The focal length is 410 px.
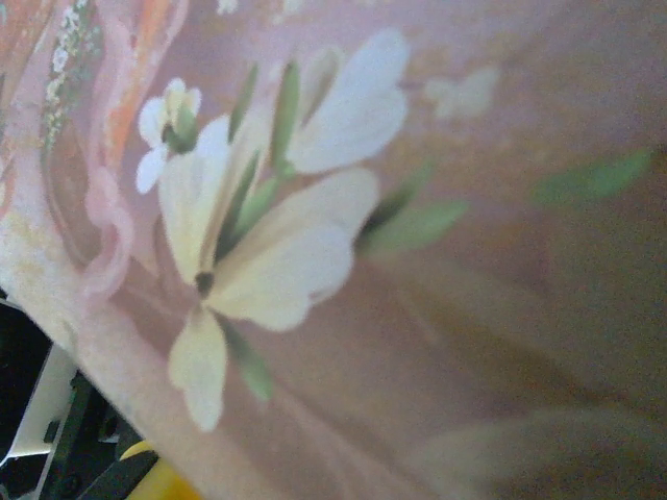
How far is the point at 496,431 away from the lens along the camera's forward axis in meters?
0.054

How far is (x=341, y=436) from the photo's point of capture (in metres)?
0.063

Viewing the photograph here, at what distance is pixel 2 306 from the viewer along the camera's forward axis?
109 millimetres

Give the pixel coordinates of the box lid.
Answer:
(417, 260)

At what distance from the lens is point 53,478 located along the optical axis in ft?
0.400

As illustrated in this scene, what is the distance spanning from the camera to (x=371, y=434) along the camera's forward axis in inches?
2.45

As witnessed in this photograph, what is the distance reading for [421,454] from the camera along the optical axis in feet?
0.191
